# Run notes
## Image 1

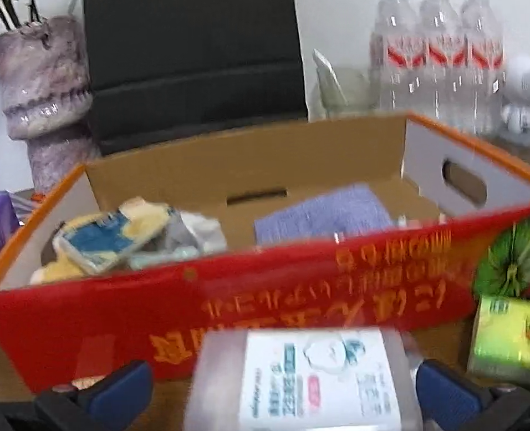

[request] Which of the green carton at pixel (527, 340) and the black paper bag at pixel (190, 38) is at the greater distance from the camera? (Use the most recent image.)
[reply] the black paper bag
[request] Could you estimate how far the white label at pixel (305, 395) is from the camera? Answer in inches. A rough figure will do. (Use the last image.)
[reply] 5 inches
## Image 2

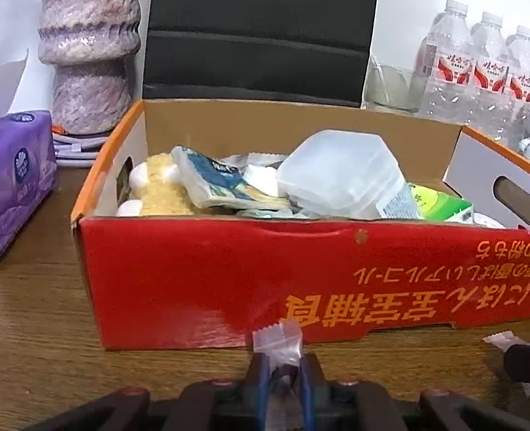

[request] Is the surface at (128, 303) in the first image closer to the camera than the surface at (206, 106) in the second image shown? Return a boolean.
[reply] true
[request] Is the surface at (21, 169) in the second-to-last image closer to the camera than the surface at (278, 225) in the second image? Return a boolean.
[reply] false
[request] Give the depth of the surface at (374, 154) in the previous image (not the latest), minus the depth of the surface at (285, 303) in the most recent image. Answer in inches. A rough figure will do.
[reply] 9 inches
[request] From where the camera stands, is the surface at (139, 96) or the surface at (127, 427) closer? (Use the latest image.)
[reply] the surface at (127, 427)
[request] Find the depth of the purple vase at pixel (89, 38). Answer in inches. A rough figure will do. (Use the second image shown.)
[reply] 17 inches
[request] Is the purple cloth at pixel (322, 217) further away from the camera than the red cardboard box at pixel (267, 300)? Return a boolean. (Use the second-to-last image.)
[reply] true
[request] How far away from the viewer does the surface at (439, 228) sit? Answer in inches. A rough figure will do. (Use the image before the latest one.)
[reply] 7 inches
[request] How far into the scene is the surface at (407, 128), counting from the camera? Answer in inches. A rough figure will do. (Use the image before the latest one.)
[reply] 16 inches
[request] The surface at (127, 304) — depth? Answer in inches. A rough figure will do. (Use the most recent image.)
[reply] 7 inches
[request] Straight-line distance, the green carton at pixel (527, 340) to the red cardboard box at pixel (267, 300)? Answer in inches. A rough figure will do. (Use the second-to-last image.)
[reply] 5 inches
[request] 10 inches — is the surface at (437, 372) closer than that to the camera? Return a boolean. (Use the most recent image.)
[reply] true
